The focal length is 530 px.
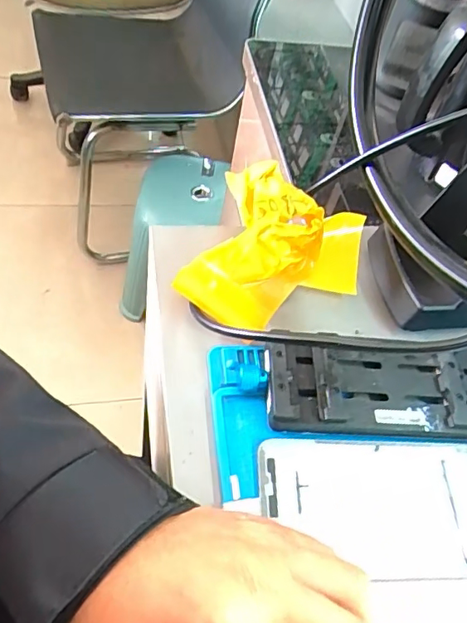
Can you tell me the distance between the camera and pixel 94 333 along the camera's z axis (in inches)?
48.59

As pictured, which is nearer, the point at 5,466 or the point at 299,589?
the point at 299,589

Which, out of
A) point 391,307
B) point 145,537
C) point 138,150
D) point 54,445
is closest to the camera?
point 145,537

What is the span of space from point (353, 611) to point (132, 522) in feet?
0.312

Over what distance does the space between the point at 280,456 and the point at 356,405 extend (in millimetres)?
53

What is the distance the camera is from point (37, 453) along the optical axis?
0.786ft

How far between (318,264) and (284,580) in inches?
8.17

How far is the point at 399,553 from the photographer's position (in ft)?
0.896

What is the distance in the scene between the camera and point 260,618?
19.6 cm

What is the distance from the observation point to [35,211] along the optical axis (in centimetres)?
134.3

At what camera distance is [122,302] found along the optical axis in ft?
4.032

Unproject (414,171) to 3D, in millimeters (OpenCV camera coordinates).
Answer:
(198, -153, 574)

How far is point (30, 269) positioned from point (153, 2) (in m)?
0.730

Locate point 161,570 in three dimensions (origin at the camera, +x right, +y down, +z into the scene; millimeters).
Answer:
(-28, 101, 209)

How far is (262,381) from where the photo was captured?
0.309 metres

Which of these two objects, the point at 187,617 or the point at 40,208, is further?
the point at 40,208

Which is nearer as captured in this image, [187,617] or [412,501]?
[187,617]

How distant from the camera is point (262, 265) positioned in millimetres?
349

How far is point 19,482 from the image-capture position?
230 mm

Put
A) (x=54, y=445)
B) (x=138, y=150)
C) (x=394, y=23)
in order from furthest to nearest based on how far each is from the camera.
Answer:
(x=138, y=150)
(x=394, y=23)
(x=54, y=445)

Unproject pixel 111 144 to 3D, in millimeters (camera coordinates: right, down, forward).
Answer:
(-353, -483, 1548)

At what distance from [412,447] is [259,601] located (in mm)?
146

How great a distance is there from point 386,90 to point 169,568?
0.603 m
